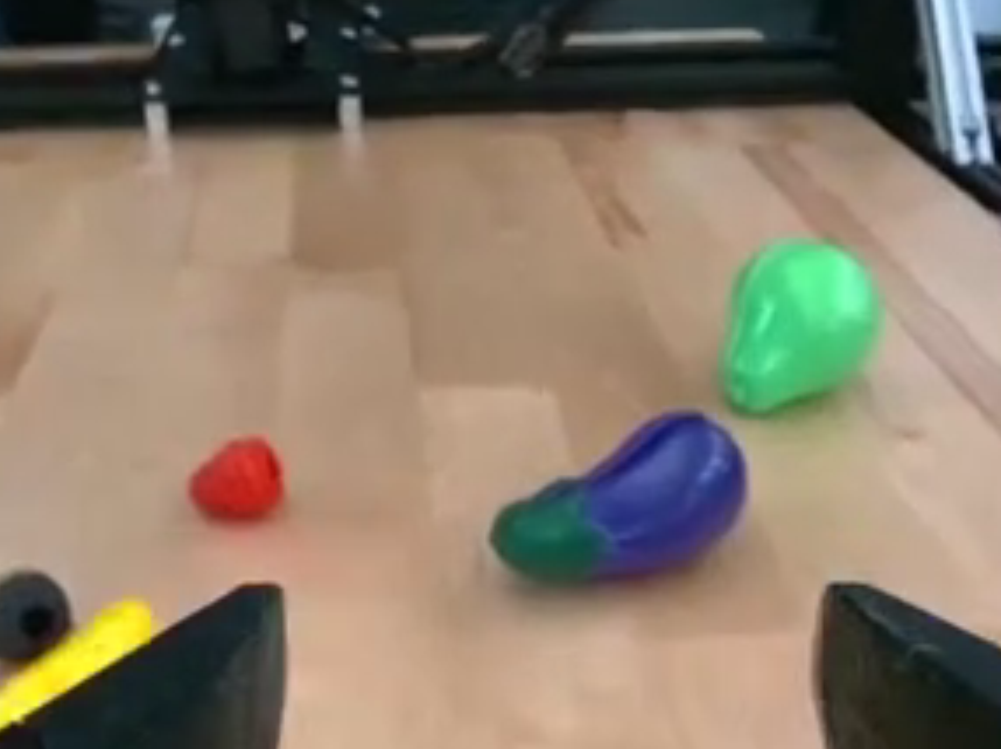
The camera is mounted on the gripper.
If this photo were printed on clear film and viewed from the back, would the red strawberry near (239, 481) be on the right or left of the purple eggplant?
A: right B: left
A
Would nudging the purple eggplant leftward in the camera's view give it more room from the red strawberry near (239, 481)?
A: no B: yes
A
